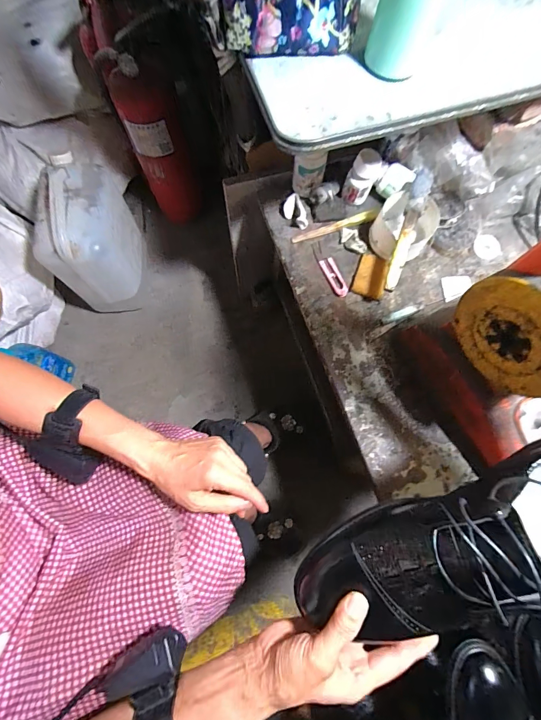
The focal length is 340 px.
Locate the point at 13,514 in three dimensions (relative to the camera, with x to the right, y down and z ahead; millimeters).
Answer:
(-293, 177, 385)

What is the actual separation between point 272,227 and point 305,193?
0.08m

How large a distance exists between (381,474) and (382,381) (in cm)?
13.2

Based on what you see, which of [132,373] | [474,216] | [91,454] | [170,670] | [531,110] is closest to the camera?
[170,670]

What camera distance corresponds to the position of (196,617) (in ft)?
1.16

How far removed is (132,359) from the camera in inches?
35.80

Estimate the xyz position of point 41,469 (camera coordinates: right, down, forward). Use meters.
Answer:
(-0.271, 0.130, 0.399)

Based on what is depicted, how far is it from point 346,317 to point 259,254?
327 millimetres

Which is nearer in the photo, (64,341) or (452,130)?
(452,130)

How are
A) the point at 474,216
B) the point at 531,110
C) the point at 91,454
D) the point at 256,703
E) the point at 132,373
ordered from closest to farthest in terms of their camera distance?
the point at 256,703
the point at 91,454
the point at 531,110
the point at 474,216
the point at 132,373

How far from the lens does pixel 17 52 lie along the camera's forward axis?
0.74 m

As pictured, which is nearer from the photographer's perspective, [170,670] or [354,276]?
[170,670]

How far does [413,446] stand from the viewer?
1.568ft

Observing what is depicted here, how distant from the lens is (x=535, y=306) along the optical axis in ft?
1.00

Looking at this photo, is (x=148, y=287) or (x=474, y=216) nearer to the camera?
(x=474, y=216)

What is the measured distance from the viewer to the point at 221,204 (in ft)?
3.21

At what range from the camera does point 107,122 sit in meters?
0.87

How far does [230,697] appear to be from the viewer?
27.5 cm

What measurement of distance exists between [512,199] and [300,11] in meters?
0.41

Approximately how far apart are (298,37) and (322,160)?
154 millimetres

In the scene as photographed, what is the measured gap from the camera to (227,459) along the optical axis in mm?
352

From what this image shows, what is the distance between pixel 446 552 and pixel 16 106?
3.862ft

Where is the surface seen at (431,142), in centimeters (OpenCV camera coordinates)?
(23.7, -32.0, 49.6)
